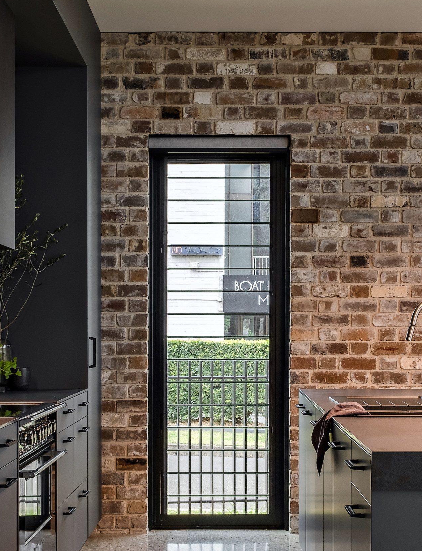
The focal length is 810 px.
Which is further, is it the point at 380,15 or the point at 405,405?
the point at 380,15

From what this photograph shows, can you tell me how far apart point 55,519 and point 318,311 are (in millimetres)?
1953

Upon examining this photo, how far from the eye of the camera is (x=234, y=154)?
4797mm

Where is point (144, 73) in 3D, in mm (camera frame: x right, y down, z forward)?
(-372, -1138, 4694)

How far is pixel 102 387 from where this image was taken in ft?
15.2

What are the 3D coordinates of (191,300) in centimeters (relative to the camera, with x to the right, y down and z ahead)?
(-11, 15, 480)

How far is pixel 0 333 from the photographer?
13.2 feet

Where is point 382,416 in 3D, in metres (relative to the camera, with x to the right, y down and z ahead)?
(0.58, 0.47, 2.69)

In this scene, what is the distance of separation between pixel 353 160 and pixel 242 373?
1383 mm

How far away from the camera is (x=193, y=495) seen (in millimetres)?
4748

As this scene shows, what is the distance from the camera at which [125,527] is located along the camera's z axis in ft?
15.0

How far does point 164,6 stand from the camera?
14.2ft

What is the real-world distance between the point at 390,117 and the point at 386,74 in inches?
9.7

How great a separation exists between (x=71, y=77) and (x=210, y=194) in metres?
1.05

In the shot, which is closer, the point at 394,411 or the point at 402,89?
the point at 394,411

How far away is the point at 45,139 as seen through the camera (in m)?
4.28

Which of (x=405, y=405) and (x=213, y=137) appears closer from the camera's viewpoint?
(x=405, y=405)

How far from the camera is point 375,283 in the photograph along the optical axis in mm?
4595

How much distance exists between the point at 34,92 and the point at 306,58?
152cm

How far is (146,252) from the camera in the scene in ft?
15.2

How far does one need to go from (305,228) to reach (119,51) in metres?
1.45
